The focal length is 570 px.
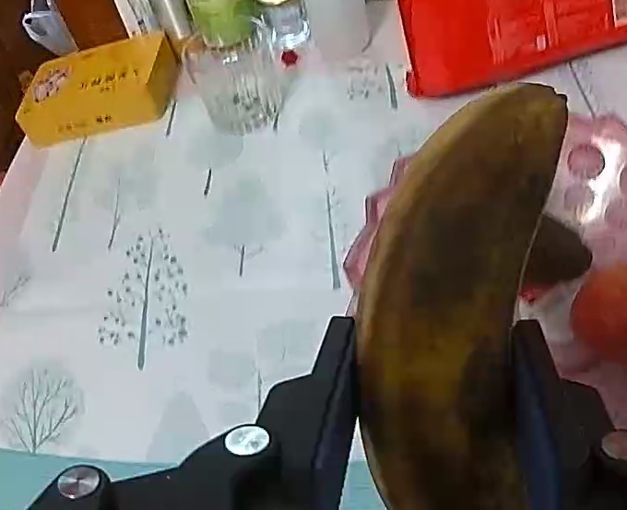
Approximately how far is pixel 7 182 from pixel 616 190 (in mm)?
624

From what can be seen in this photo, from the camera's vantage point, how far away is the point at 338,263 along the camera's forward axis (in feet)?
1.444

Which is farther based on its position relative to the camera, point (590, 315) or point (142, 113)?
point (142, 113)

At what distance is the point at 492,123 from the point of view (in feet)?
0.343

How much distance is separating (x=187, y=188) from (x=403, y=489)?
0.449 m

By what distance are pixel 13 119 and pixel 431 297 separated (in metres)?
1.748

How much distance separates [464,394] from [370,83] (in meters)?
0.486

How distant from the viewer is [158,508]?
78 mm

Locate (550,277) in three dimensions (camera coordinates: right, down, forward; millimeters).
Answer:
(158, 17, 358)

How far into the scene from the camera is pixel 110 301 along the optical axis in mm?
469

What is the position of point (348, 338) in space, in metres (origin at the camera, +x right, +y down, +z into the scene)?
(0.007, 0.017, 0.113)

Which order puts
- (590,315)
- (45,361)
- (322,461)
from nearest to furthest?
1. (322,461)
2. (590,315)
3. (45,361)

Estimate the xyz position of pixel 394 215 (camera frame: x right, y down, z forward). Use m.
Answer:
(0.015, -0.008, 0.108)

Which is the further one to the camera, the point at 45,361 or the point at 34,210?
the point at 34,210

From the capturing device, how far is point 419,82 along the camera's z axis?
19.64 inches

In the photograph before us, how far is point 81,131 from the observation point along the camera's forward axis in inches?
23.33

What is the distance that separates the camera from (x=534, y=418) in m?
0.088

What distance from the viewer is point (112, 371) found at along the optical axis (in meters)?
0.432

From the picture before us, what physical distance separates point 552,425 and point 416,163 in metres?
0.057

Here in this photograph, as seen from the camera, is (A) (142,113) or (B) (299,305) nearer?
(B) (299,305)

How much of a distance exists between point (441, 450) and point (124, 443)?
35.4 centimetres

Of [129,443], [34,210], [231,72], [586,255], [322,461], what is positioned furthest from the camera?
[34,210]

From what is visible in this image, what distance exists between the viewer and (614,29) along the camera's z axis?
469 millimetres
